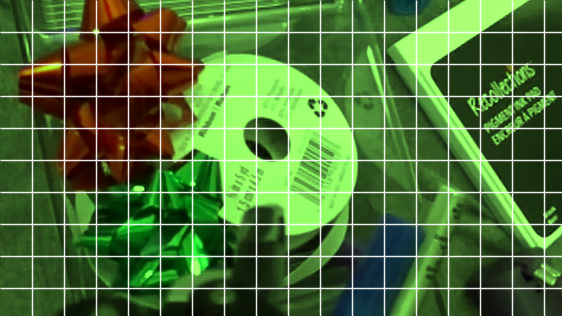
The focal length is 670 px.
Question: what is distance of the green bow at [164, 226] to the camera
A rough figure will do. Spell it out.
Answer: twenty-two centimetres

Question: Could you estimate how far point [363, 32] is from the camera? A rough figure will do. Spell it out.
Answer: thirty centimetres

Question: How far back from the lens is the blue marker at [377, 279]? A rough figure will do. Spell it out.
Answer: twenty-two centimetres

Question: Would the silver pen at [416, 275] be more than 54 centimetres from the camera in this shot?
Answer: nope

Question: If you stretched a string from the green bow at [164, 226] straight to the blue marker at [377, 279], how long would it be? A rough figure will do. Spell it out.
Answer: seven centimetres

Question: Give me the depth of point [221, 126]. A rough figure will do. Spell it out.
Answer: twenty-six centimetres

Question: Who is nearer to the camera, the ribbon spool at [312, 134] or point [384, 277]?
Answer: point [384, 277]

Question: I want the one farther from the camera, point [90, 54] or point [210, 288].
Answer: point [90, 54]

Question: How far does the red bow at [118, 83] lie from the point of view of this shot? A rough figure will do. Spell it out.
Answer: twenty-two centimetres

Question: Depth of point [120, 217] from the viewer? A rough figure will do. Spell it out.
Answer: twenty-three centimetres

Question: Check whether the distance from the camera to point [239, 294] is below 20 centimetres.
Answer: yep

